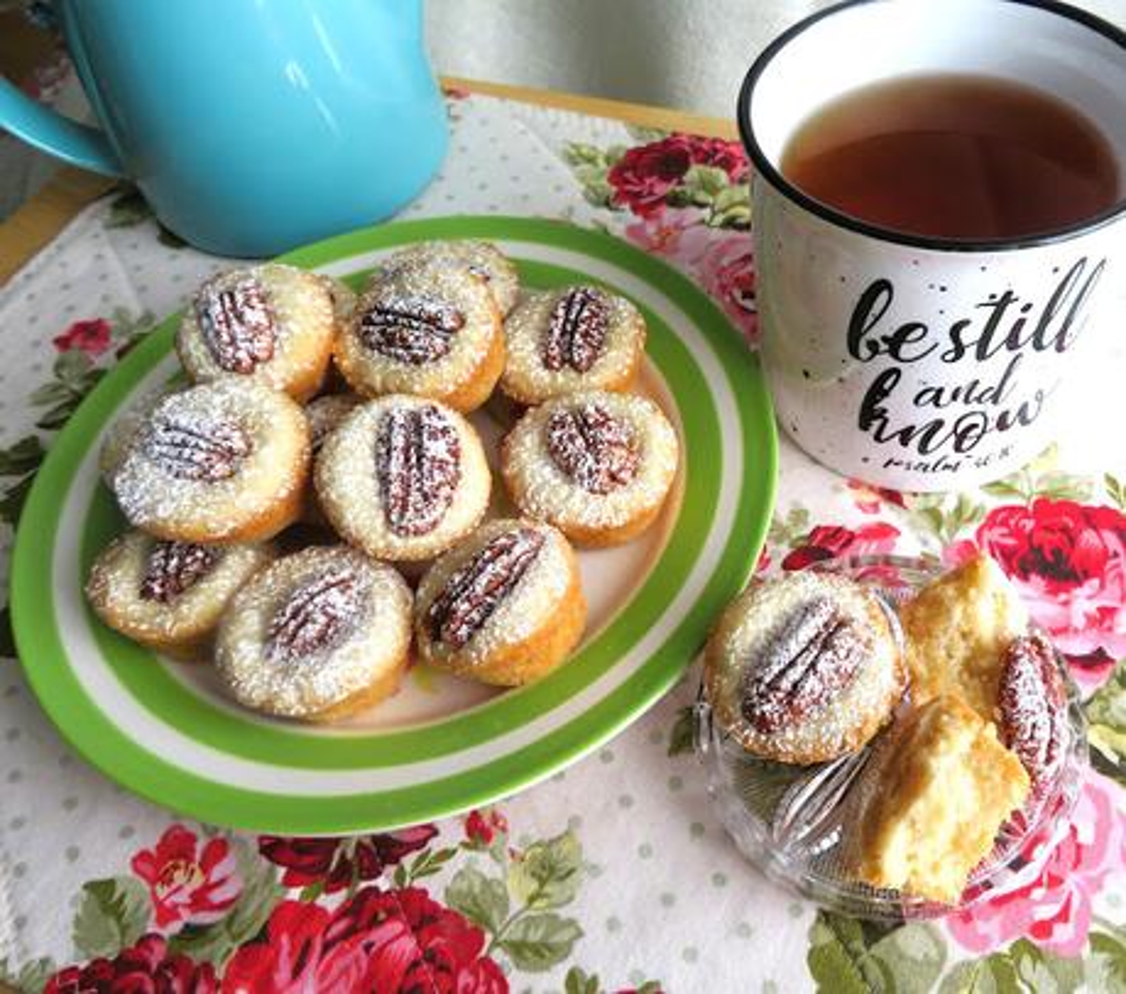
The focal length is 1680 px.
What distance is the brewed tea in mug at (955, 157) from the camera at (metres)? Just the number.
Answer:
0.415
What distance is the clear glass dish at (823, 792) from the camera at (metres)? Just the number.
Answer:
0.382
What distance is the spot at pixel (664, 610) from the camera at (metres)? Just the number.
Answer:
0.406
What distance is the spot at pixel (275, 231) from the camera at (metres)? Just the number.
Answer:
0.522
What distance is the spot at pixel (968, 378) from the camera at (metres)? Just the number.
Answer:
0.394
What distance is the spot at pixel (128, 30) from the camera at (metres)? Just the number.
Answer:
0.459
